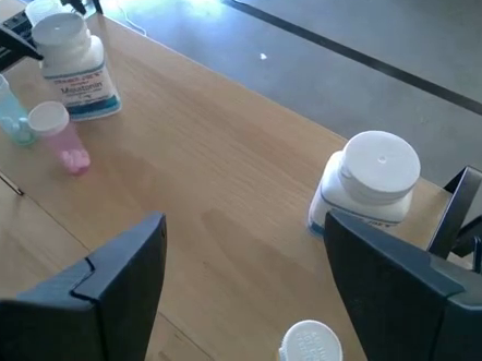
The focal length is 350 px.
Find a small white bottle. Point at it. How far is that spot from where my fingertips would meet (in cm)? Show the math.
Where the fingertips would meet: at (251, 224), depth ≈ 10.9 cm
Small white bottle: at (73, 64), depth ≈ 27.5 cm
Ahead = object depth - fingertip depth = 27.5 - 10.9 = 16.6 cm
Right of the fingertips ≈ -12.3 cm
Down from the fingertips ≈ -9.7 cm
Straight-line distance = √(ahead² + right² + down²) = √(16.6² + (-12.3)² + (-9.7)²) = 22.8 cm
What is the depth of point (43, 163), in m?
0.291
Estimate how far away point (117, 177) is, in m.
0.282
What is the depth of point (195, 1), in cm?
202.7
